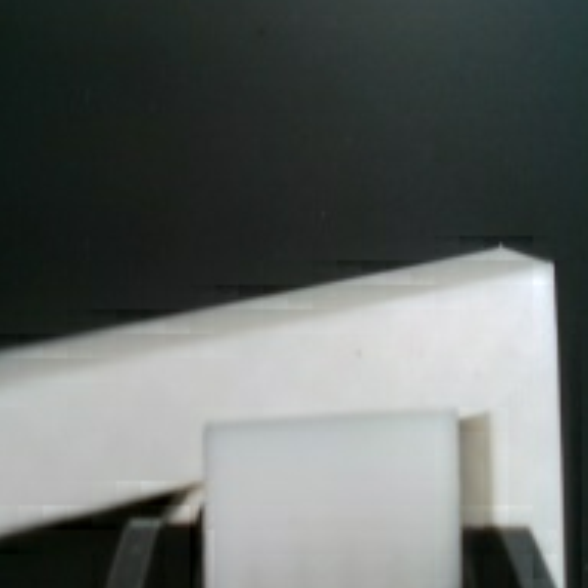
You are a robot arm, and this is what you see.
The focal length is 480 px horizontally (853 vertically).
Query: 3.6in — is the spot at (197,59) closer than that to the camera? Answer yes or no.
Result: No.
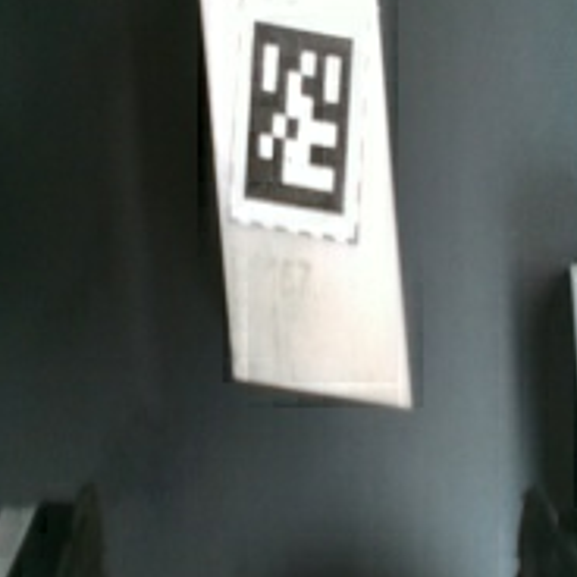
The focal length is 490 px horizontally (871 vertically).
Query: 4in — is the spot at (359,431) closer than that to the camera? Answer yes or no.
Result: No.
